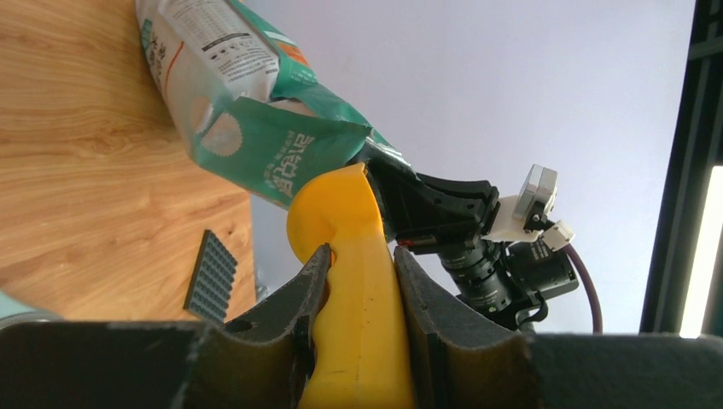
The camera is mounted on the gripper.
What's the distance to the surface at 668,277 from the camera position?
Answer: 207.3 cm.
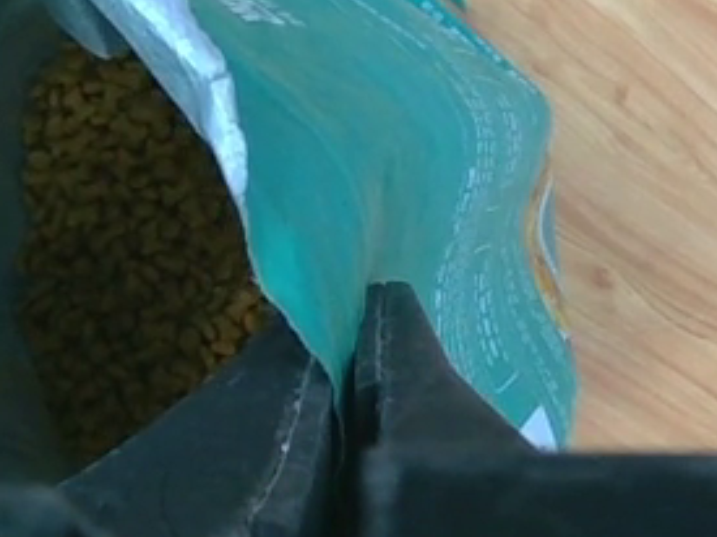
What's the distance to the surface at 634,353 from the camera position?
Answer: 50.7 cm.
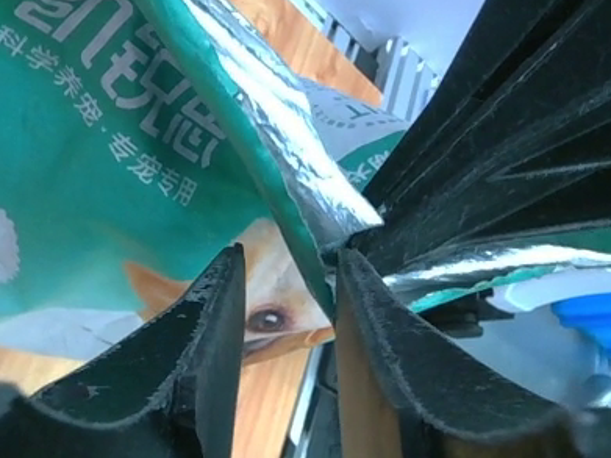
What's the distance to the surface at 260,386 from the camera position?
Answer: 53.9 cm.
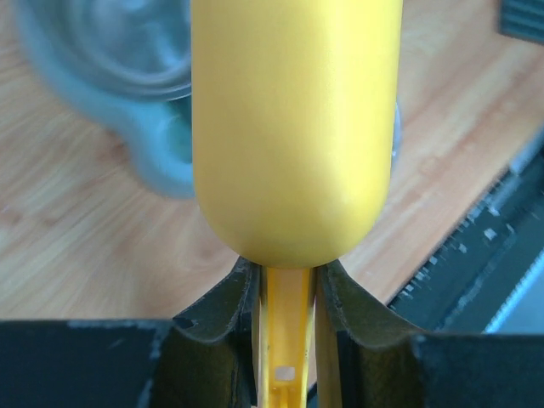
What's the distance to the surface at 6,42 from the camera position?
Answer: 26.4 cm.
